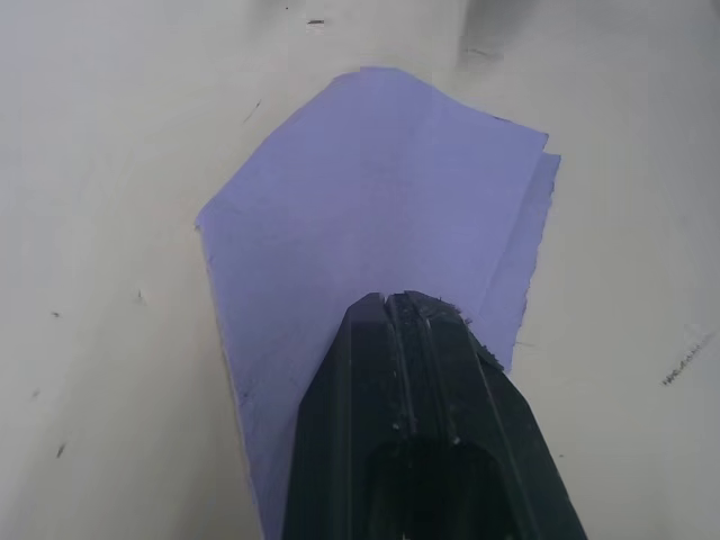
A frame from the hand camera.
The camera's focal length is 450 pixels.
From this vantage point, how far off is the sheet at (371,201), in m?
0.111 meters
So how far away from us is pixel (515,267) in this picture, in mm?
108 millimeters
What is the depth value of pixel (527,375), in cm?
9.8 centimeters
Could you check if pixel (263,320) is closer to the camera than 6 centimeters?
no
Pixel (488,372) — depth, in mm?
67 millimeters
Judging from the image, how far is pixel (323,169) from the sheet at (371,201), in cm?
1.6 centimeters
